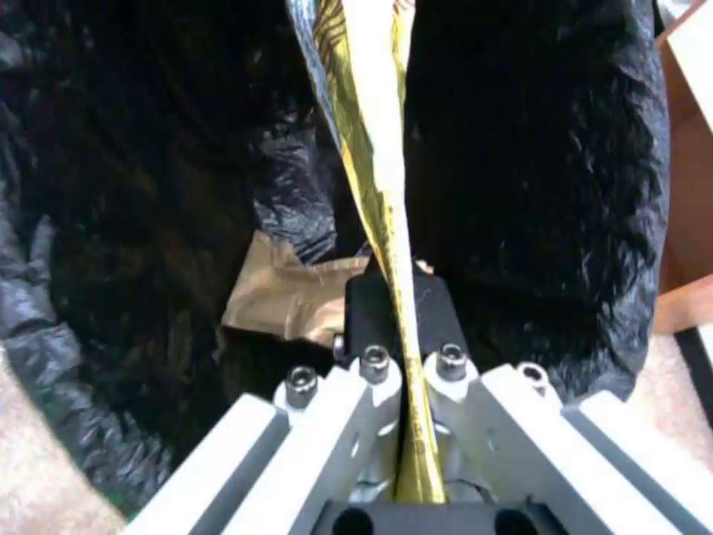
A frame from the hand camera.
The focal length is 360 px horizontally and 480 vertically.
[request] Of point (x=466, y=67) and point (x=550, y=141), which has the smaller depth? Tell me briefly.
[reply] Point (x=550, y=141).
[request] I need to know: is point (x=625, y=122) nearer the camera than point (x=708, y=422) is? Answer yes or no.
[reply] yes
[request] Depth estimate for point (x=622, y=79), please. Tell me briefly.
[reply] Depth: 175mm.
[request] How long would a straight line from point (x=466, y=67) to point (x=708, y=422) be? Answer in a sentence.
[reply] It comes to 960mm.
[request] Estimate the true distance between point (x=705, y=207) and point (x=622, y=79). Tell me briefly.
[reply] About 968mm.
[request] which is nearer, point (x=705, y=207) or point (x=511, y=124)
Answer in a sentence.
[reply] Point (x=511, y=124) is closer.
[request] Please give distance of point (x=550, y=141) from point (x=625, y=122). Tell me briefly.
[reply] About 42mm, straight-line.
